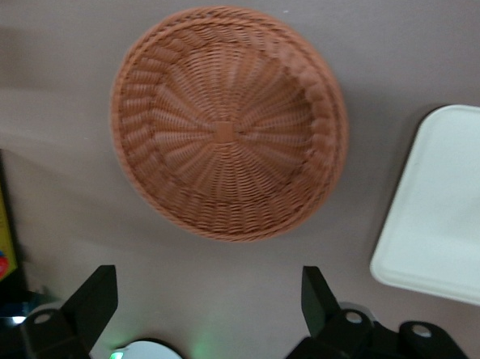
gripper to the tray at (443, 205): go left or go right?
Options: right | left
right
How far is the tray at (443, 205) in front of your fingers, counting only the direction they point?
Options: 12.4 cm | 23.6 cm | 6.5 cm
23.6 cm
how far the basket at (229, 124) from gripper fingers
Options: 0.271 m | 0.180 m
0.271 m
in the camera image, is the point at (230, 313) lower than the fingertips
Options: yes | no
yes
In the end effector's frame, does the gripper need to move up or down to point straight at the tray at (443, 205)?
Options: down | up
down
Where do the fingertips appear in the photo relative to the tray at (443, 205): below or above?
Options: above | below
below
